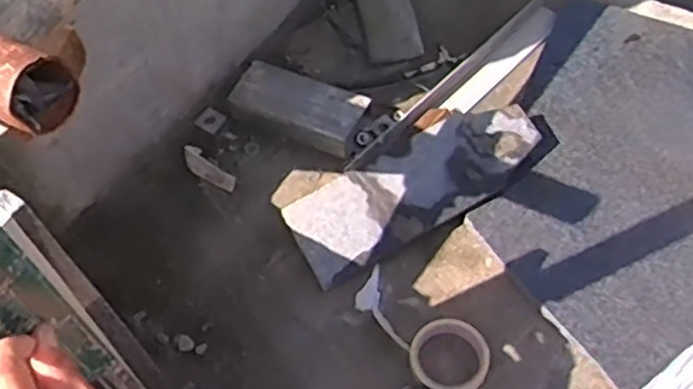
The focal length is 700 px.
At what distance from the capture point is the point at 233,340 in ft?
2.974

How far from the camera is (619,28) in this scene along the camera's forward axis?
116.2cm

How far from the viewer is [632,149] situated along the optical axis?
3.373 feet

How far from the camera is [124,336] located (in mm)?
570

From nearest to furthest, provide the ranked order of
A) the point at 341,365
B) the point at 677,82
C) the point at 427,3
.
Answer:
the point at 341,365, the point at 677,82, the point at 427,3

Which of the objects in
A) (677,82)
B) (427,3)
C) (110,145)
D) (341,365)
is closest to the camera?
(341,365)

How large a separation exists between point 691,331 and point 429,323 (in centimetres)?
32.4

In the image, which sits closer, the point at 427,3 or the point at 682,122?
the point at 682,122

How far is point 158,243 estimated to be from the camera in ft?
3.291

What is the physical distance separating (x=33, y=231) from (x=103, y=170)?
601 mm

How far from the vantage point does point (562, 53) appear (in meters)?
1.140

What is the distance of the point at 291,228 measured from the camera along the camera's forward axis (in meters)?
0.954

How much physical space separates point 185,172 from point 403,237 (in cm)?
35.4

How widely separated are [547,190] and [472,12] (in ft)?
1.311

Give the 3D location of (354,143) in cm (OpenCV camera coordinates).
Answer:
(1.2, -7.9, 107.8)

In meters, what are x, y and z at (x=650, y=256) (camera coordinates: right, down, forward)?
(0.403, 0.083, 0.927)

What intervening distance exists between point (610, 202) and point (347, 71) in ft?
1.530

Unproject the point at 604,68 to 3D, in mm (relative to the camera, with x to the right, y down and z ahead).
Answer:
(413, -202, 1120)

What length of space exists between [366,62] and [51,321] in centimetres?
80.6

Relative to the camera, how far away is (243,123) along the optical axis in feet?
3.602

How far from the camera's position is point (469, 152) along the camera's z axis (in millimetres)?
980

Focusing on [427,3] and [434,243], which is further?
[427,3]

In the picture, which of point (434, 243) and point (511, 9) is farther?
point (511, 9)
